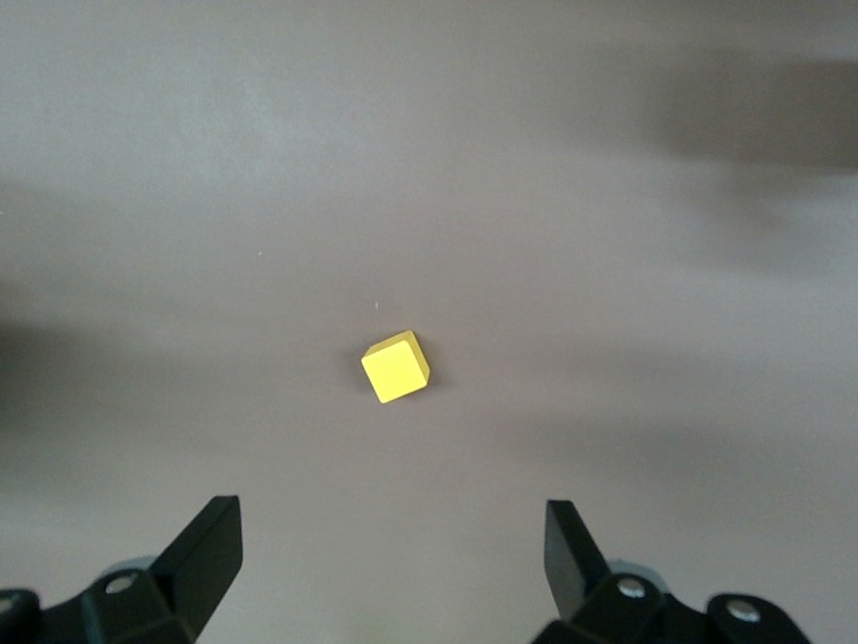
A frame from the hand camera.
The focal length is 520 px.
Query: what's the forward distance to the yellow block from the fingertips along the gripper's pointing direction
Result: About 0.332 m.
Query: Looking at the image, is the yellow block situated on the gripper's left or right?
Result: Left.
